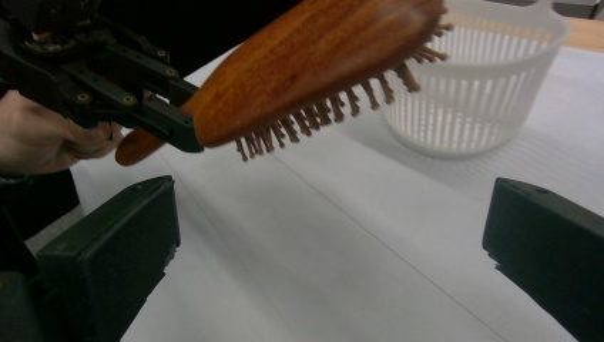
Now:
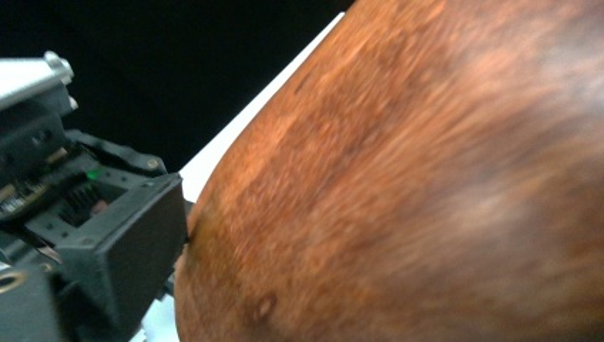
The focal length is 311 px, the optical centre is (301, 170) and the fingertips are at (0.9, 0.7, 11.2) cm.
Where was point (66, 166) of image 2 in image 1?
[93, 32]
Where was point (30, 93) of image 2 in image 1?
out of view
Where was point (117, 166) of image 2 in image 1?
[132, 47]
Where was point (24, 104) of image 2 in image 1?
out of view
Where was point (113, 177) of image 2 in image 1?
[129, 53]
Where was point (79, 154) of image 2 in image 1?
[102, 28]
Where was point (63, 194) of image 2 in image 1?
[85, 55]
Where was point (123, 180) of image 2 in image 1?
[138, 57]
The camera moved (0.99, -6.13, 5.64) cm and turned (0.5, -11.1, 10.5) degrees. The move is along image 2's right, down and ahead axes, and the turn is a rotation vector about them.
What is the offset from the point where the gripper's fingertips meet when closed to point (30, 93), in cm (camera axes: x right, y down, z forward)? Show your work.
In image 1: out of view, so can't triangulate
Depth by eye ≈ 13.3 cm
Right of the camera = (x − centre x) × depth ÷ focal length = (30 − 301) × 13.3 ÷ 311 = -11.6 cm
Down from the camera = (y − centre y) × depth ÷ focal length = (93 − 170) × 13.3 ÷ 311 = -3.3 cm
From the fingertips = (right, down, depth) − fingertips = (-11.6, -3.3, 13.3) − (0.9, 0.7, 11.2) = (-12.5, -4.0, 2.1) cm
Between the fingers? no
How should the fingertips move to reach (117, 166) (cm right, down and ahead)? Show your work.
In image 1: (132, 47)
Lens distortion: small
With the camera's turn undone = (132, 47) rotated by (-0.5, 11.1, -10.5) degrees = (186, 85)
Disparity in y = 85 − 166 = -81 px
Pixels from centre = 85 − 170 = -85 px
Depth = (focal length × move down − pixels from centre × move ahead) ÷ disparity = (311 × (-6.13) − (-85) × 5.64) ÷ (-81) = (-1906.43 − (-479.4)) ÷ (-81) = -1427.03 ÷ (-81) = 17.6 cm
Right of the camera = (x − centre x) × depth ÷ focal length = (117 − 301) × 17.6 ÷ 311 = -10.4 cm
Down from the camera = (y − centre y) × depth ÷ focal length = (166 − 170) × 17.6 ÷ 311 = -0.2 cm
From the fingertips = (right, down, depth) − fingertips = (-10.4, -0.2, 17.6) − (0.9, 0.7, 11.2) = (-11.3, -0.9, 6.4) cm
Between the fingers? no
